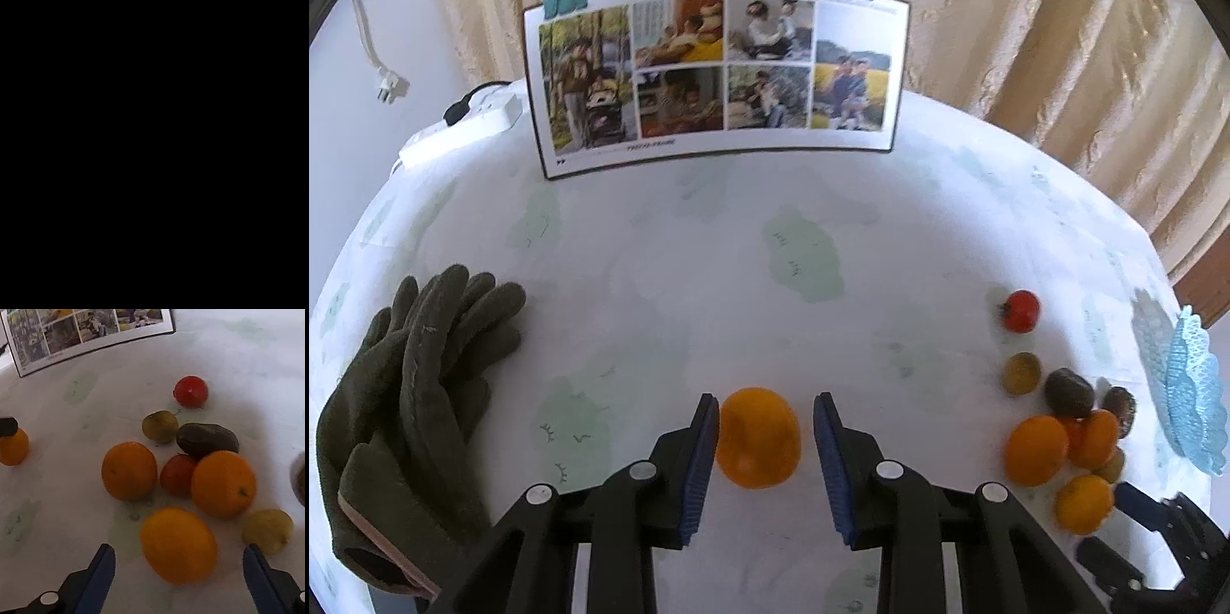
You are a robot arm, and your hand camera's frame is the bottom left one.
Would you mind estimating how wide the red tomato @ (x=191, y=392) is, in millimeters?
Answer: About 31 millimeters
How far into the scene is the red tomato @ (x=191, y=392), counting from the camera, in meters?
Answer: About 0.202 meters
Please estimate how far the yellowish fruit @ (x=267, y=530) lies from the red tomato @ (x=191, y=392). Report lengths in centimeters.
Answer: About 13.3 centimeters
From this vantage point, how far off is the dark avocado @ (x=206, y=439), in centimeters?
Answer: About 16.0 centimeters
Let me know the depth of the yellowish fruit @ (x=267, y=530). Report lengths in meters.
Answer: About 0.124 meters
